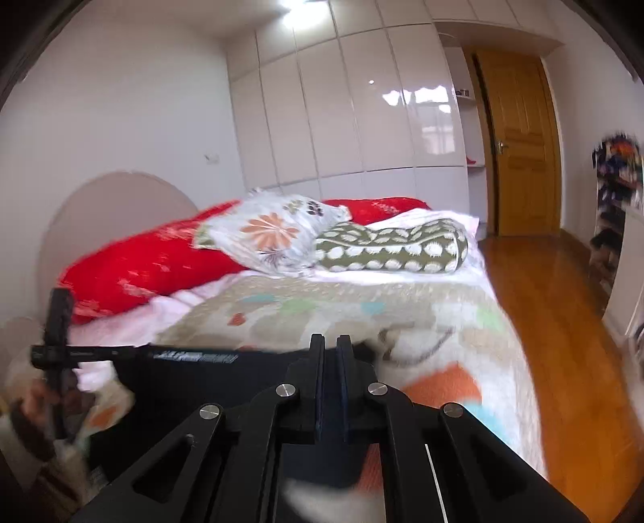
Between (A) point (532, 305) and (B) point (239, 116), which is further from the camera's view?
(B) point (239, 116)

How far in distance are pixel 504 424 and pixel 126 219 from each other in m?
2.014

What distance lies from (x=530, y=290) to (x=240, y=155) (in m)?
2.836

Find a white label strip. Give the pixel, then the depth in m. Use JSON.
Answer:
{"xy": [195, 356], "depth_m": 0.297}

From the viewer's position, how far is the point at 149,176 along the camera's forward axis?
1383 mm

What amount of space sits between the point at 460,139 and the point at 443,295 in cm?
173.4

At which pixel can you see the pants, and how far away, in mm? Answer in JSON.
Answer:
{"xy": [226, 374], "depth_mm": 274}

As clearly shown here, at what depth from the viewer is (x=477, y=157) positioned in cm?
194.0

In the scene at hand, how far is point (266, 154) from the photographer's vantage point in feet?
7.107

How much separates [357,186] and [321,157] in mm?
414

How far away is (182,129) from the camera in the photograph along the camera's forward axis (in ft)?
5.119

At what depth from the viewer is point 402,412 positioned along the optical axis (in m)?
0.066

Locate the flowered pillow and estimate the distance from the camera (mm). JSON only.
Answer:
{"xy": [270, 233], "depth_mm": 755}

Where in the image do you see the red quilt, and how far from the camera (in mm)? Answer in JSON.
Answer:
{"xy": [141, 266], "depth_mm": 674}

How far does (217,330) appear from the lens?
1.640ft

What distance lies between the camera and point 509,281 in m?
1.401

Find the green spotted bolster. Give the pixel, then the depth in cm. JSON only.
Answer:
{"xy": [395, 246], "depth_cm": 59.9}

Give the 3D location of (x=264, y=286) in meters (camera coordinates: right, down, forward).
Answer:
(-0.174, 0.023, 0.661)

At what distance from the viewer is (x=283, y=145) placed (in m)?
2.060

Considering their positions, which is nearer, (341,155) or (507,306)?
(507,306)

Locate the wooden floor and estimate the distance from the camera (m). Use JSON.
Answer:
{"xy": [535, 322], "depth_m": 0.992}

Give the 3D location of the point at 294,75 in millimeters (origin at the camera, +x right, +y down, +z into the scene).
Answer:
(-307, -1849, 1689)

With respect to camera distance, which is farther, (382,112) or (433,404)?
(382,112)
